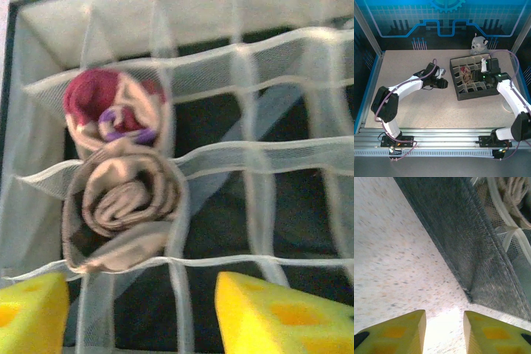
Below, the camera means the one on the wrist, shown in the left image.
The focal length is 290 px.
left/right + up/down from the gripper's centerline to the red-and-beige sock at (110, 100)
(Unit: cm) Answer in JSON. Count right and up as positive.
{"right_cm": -2.3, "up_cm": 2.9}
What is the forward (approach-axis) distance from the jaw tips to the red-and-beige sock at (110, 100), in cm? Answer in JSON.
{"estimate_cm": 16.0}
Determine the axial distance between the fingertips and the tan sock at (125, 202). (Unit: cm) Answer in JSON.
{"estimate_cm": 10.7}
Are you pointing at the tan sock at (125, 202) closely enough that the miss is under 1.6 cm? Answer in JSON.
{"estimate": false}
